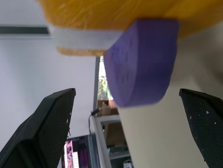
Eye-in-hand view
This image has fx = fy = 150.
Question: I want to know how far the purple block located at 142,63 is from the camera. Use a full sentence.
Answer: From the viewpoint of this photo, the purple block located at 142,63 is 3.1 in away.

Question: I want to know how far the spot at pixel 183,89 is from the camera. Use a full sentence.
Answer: From the viewpoint of this photo, the spot at pixel 183,89 is 3.6 in away.

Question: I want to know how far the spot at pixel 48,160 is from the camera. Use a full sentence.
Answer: From the viewpoint of this photo, the spot at pixel 48,160 is 2.5 in away.

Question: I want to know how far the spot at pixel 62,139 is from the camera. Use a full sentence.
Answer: From the viewpoint of this photo, the spot at pixel 62,139 is 3.0 in away.

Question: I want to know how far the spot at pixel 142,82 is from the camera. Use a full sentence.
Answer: From the viewpoint of this photo, the spot at pixel 142,82 is 3.3 in away.

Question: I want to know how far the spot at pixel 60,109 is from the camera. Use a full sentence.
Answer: From the viewpoint of this photo, the spot at pixel 60,109 is 3.0 in away.

